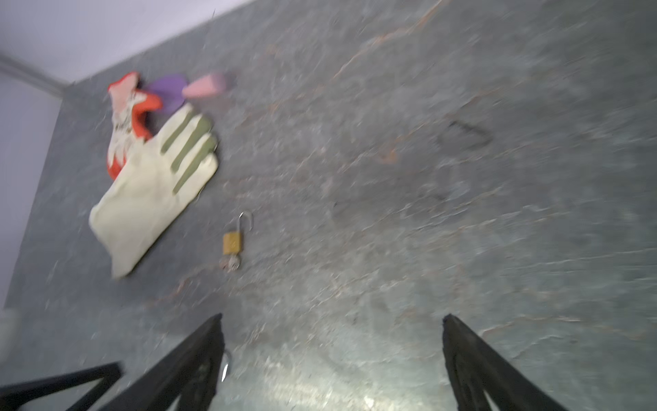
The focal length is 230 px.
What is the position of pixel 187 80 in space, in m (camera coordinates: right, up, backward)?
(-0.260, 0.196, -0.411)

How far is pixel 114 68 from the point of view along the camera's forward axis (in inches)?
20.54

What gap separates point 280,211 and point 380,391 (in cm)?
20.0

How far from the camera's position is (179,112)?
37.2 cm

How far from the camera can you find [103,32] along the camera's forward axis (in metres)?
0.48

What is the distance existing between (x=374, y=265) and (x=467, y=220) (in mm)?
96

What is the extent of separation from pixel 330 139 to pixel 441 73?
0.14m

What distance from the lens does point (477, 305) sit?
198 mm

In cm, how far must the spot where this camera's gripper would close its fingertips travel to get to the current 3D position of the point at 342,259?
15.4

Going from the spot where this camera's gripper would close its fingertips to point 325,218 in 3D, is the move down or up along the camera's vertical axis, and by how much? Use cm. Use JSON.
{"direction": "up", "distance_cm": 2.9}

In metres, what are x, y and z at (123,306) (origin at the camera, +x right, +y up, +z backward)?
(-0.318, -0.154, -0.349)

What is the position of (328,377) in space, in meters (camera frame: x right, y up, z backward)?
(-0.004, -0.166, -0.227)

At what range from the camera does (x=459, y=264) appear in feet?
0.69

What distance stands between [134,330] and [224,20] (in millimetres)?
491

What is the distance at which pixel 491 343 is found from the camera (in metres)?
0.19

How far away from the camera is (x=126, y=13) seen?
44.7 cm

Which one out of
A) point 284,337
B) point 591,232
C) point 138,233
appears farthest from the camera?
point 138,233

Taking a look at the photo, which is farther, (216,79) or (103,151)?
(103,151)

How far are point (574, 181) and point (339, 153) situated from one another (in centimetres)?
21.4

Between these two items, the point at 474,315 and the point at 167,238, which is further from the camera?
the point at 167,238

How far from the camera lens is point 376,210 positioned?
0.25 metres

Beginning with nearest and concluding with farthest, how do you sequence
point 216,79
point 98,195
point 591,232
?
point 591,232, point 216,79, point 98,195

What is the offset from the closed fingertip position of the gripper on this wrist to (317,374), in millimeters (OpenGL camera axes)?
(-14, -116, -138)

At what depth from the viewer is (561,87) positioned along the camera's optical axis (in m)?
0.21

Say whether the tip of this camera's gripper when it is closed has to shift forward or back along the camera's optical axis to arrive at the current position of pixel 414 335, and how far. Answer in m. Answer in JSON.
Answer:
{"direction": "forward", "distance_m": 0.116}

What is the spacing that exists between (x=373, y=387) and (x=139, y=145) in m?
0.46

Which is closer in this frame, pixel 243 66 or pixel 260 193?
pixel 260 193
